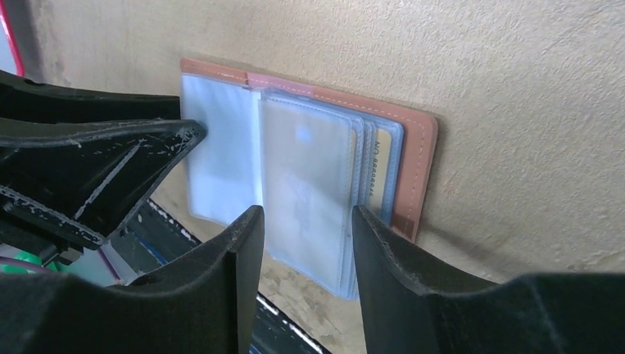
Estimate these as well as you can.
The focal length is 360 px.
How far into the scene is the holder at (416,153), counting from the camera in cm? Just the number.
13.6
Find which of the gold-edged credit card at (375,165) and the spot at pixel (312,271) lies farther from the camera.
spot at pixel (312,271)
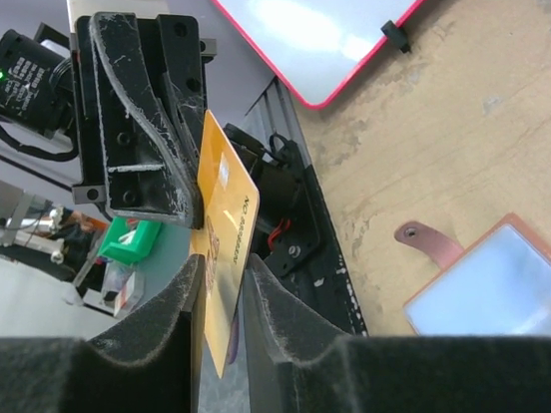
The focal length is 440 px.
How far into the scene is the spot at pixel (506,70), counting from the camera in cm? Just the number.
36.7
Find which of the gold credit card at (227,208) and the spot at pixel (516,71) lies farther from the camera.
spot at pixel (516,71)
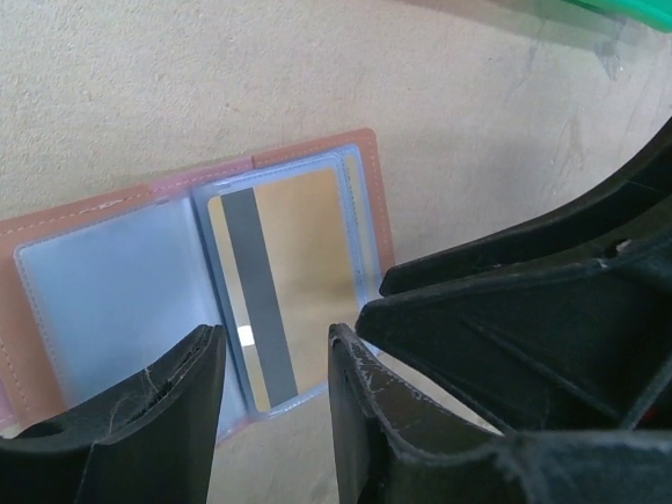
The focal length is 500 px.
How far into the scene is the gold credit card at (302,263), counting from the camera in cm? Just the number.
20.2
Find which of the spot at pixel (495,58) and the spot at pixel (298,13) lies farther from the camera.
spot at pixel (495,58)
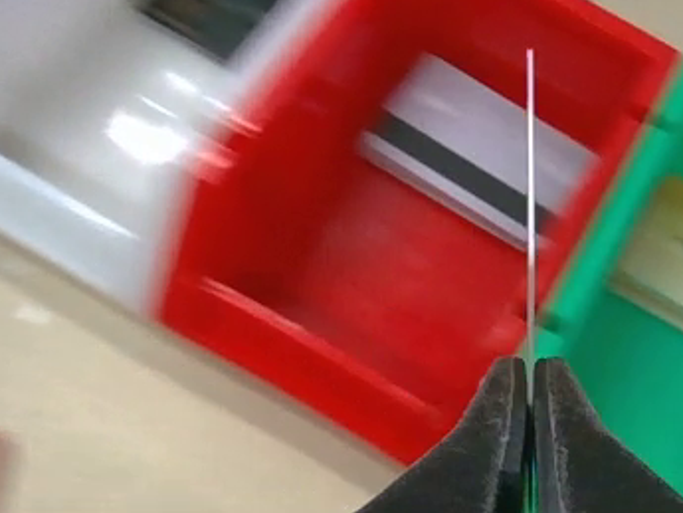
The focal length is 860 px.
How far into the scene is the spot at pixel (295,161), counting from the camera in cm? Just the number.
33.6
